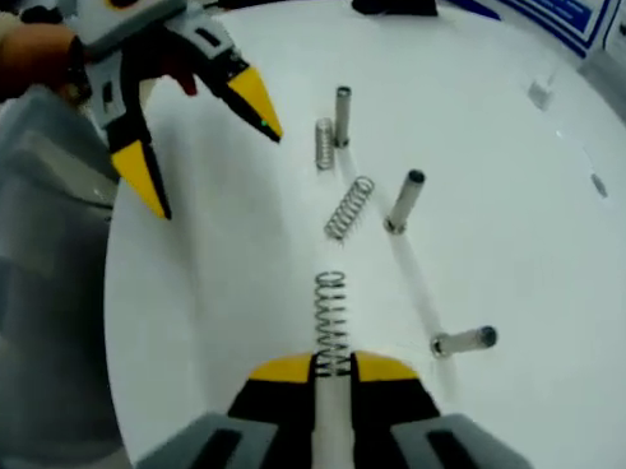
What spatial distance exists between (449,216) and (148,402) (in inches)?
10.65

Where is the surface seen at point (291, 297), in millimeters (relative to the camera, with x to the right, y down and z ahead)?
(-14, 41, 172)

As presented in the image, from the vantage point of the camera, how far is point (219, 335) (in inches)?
6.34

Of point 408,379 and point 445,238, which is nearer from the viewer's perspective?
point 408,379

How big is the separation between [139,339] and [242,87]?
0.186 metres

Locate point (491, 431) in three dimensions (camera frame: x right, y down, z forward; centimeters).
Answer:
(11.9, 14.0, 11.7)

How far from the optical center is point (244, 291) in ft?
0.573

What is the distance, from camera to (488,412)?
0.124m

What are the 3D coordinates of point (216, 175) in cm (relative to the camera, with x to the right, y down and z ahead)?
(-8.5, -5.1, 22.1)

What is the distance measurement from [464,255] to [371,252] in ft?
0.240

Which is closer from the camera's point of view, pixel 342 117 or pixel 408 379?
pixel 408 379

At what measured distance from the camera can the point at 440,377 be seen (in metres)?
0.142

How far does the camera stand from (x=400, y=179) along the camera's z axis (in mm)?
211

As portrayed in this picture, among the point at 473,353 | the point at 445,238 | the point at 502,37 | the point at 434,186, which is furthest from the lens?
the point at 502,37

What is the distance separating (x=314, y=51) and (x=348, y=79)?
97mm

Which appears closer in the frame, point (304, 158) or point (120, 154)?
point (120, 154)

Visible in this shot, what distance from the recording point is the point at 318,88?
275mm

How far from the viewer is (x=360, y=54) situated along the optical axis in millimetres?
318

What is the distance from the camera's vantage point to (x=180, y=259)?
0.187m

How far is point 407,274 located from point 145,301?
194 mm

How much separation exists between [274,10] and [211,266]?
0.590 metres

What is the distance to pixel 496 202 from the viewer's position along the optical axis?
0.651 feet

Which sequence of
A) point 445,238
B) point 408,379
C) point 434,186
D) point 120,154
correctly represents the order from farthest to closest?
1. point 434,186
2. point 445,238
3. point 120,154
4. point 408,379
